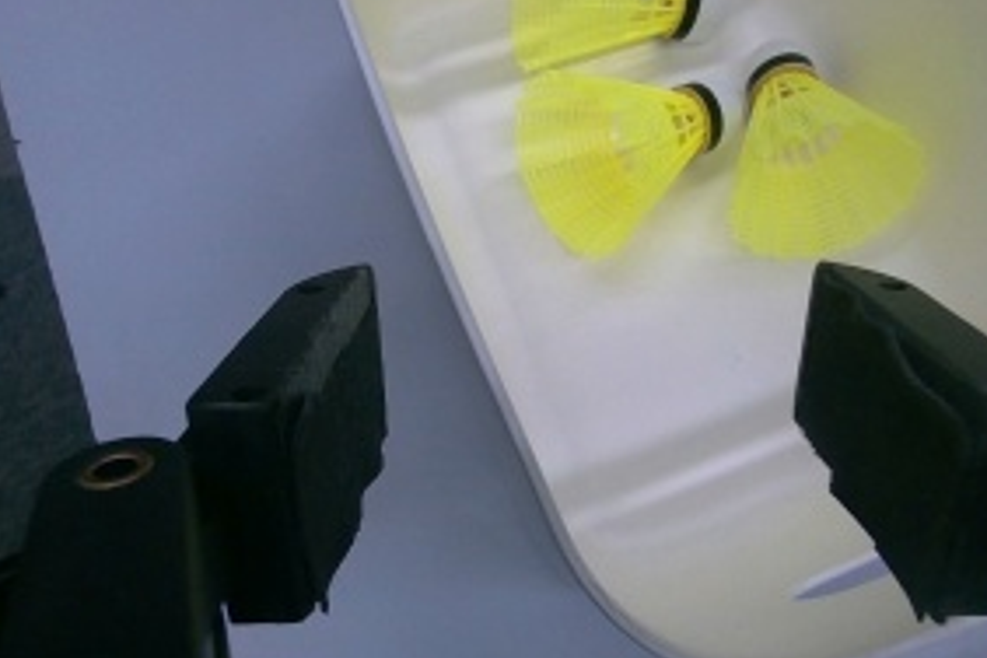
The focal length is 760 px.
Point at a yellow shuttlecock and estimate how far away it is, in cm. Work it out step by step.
Location: (610, 134)
Edges: (605, 253), (623, 82)
Apparent span = sqrt((623 - 605)^2 + (253 - 82)^2) = 172 px
True span ≈ 5.8 cm
Depth = focal length * true span / apparent span = 760 * 5.8 / 172 = 25.6 cm
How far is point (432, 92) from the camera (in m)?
0.300
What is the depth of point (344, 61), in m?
0.305
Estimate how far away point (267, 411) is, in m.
0.072
